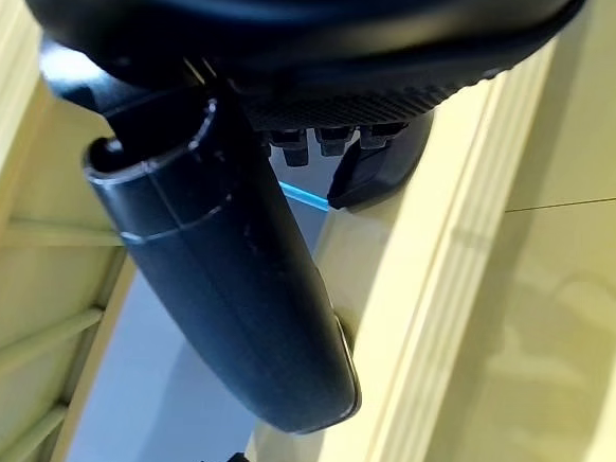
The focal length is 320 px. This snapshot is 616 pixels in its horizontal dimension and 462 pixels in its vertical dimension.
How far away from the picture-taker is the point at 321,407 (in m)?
0.081

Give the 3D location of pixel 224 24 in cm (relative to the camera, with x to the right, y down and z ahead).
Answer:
(-1.2, -2.9, 4.6)

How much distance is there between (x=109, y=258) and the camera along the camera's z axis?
612mm

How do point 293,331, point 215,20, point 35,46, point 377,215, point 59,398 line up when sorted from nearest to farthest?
1. point 215,20
2. point 293,331
3. point 35,46
4. point 377,215
5. point 59,398

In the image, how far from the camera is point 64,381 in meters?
0.608

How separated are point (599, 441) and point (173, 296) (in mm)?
587

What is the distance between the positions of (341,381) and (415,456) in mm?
271

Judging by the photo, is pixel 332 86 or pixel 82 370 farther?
pixel 82 370

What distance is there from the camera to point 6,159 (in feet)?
0.777

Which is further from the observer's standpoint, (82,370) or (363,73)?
(82,370)

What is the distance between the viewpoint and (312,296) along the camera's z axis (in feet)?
0.229

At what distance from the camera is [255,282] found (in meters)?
0.061

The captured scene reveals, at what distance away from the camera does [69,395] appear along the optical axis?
0.619m

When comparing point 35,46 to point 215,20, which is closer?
point 215,20

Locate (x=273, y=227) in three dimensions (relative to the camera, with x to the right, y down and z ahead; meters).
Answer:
(-0.007, -0.001, 0.061)

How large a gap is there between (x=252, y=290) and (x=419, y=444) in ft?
1.005

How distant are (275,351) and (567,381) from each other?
23.29 inches

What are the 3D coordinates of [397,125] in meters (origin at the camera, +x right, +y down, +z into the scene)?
(0.025, -0.030, 0.092)

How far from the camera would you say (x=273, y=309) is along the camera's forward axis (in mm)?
64

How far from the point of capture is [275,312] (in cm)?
6.5

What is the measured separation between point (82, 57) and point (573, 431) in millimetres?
637

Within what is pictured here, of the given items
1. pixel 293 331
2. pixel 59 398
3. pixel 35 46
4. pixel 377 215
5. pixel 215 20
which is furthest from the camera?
pixel 59 398

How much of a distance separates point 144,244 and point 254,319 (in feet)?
0.083
